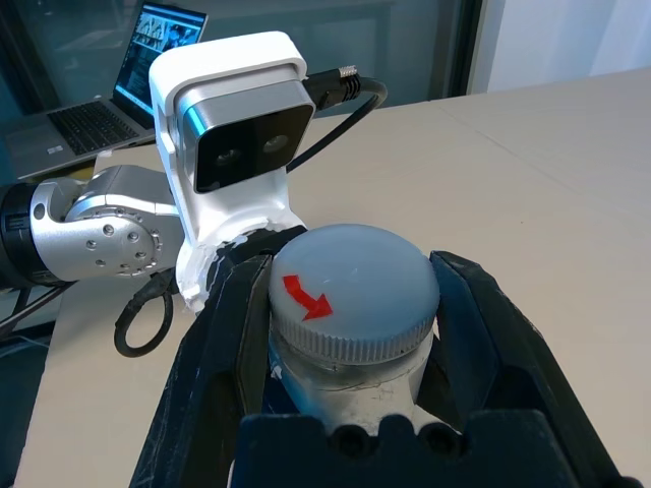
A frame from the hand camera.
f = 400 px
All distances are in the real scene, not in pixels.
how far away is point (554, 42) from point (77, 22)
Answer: As the crow flies, point (77, 22) to point (554, 42) is 139.3 centimeters.
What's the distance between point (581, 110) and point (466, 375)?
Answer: The distance from point (581, 110) to point (466, 375) is 86.3 centimeters.
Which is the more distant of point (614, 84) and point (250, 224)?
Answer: Of the two, point (614, 84) and point (250, 224), the farther is point (614, 84).
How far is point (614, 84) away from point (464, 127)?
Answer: Between point (614, 84) and point (464, 127), the distance is 44.3 centimeters.
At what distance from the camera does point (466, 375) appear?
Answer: Point (466, 375) has a depth from the camera of 9.5 centimeters.
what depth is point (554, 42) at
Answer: The scene depth at point (554, 42) is 128.4 centimeters.
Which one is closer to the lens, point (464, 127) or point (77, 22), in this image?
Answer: Between point (464, 127) and point (77, 22), the one that comes first in depth is point (464, 127).
